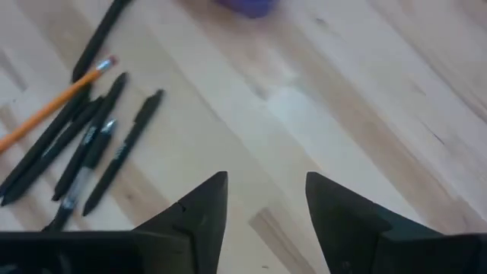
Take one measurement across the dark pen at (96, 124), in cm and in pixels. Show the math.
Physical span ≈ 14.5 cm
Edges: (54, 200), (125, 73)
Span in pixels = sqrt((125 - 54)^2 + (200 - 73)^2) = 145 px
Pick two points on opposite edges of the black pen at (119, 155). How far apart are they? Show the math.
Physical span ≈ 14.5 cm
Edges: (84, 215), (159, 90)
Span in pixels = sqrt((159 - 84)^2 + (215 - 90)^2) = 146 px
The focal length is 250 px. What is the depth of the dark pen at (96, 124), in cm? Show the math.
Distance = focal length * physical span / span in pixels = 250 * 14.5 / 145 = 25.0 cm
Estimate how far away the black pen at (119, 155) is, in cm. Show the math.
Distance = focal length * physical span / span in pixels = 250 * 14.5 / 146 = 24.8 cm
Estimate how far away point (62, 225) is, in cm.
24.2
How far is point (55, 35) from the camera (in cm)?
26.3
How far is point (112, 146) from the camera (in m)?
0.25
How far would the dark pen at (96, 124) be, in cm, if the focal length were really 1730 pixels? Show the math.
Distance = focal length * physical span / span in pixels = 1730 * 14.5 / 145 = 173.0 cm
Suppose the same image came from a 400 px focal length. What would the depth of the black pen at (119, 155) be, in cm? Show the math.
Distance = focal length * physical span / span in pixels = 400 * 14.5 / 146 = 39.7 cm
